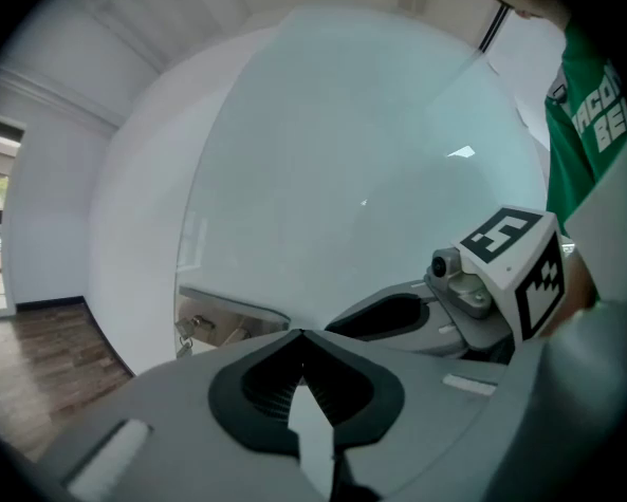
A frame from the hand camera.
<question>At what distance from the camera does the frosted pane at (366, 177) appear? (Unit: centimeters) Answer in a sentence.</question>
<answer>The z-distance from the camera to the frosted pane at (366, 177) is 17.4 cm.</answer>
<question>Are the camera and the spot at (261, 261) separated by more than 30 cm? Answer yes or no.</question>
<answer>no</answer>
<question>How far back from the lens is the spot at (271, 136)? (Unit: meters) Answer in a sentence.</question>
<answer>Along the camera's viewing axis, the spot at (271, 136) is 0.177 m out.</answer>
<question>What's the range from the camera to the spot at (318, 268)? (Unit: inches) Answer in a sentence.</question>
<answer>The z-distance from the camera to the spot at (318, 268) is 6.9 in.</answer>
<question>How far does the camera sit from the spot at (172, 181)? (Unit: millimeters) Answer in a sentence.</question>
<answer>Looking through the camera, the spot at (172, 181) is about 172 mm away.</answer>
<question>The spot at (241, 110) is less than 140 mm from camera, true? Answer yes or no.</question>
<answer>no</answer>
